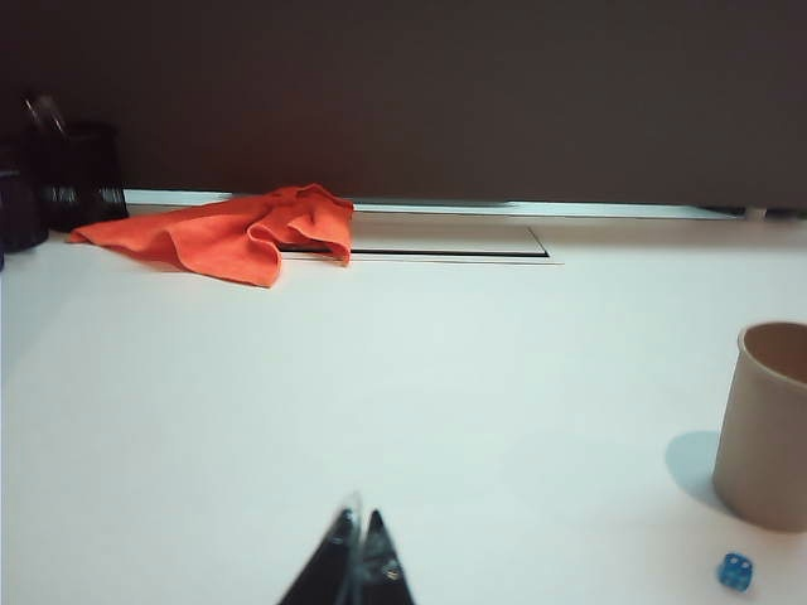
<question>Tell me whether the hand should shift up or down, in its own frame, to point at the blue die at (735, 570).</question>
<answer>down</answer>
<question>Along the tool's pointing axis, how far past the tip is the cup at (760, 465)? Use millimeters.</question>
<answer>151 millimeters</answer>
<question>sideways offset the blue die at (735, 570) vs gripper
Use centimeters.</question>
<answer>right by 15.6 centimeters</answer>
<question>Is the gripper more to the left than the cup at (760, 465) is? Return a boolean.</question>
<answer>true</answer>
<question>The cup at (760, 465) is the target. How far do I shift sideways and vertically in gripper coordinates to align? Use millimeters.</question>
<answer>right by 182 millimeters and down by 132 millimeters</answer>
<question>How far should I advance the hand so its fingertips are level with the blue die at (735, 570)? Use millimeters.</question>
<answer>109 millimeters</answer>
